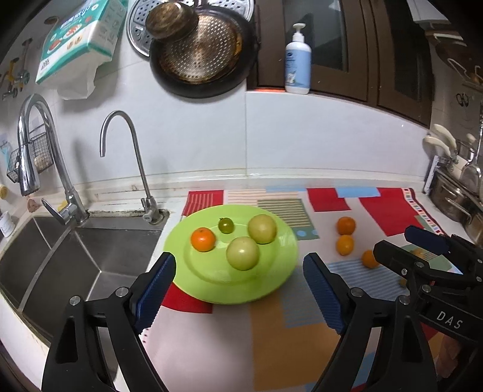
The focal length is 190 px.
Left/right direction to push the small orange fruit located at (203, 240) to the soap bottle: right.
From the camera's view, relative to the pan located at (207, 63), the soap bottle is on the right.
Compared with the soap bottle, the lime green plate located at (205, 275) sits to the left in the photo.
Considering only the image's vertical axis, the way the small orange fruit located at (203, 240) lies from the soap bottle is down.
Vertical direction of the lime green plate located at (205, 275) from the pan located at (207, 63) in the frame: down
